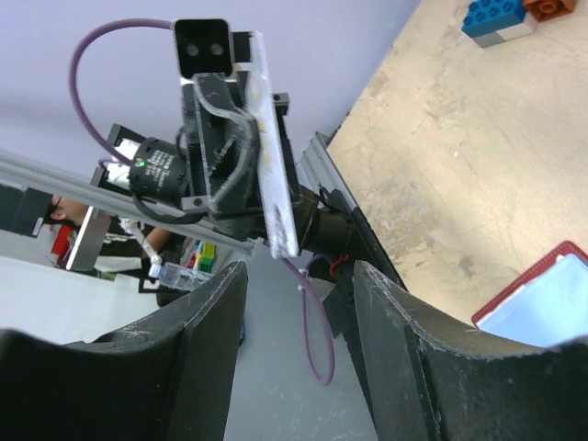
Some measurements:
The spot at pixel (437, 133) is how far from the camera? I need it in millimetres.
443 millimetres

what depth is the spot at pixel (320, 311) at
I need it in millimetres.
524 millimetres

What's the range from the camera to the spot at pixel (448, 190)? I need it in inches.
16 inches

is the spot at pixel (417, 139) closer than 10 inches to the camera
no

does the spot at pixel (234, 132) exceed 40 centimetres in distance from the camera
no

